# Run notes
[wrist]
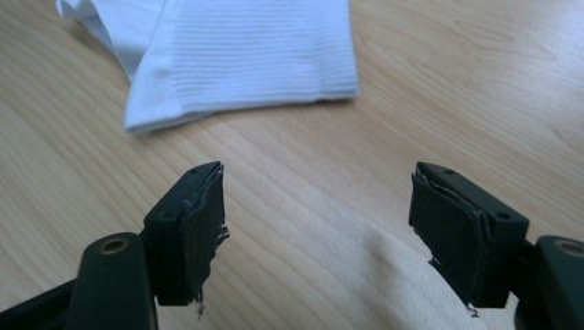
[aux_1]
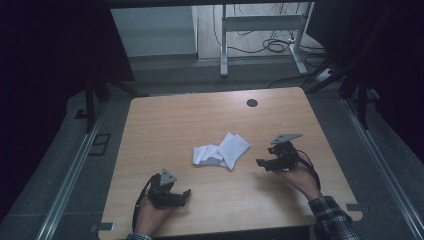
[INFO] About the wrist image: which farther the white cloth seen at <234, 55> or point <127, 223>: white cloth seen at <234, 55>
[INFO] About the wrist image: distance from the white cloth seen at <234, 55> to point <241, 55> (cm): 0.4
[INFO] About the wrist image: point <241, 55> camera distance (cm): 18.0
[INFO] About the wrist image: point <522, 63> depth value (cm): 17.7
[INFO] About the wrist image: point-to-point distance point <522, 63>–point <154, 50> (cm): 21.6
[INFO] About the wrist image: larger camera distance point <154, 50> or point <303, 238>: point <154, 50>
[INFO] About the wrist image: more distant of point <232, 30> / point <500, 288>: point <232, 30>
